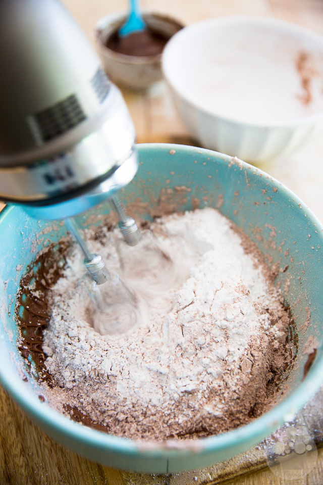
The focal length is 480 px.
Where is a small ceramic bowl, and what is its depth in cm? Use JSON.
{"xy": [132, 63], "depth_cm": 57.1}
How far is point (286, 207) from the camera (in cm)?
39.9
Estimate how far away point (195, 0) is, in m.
0.749
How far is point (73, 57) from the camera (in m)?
0.273
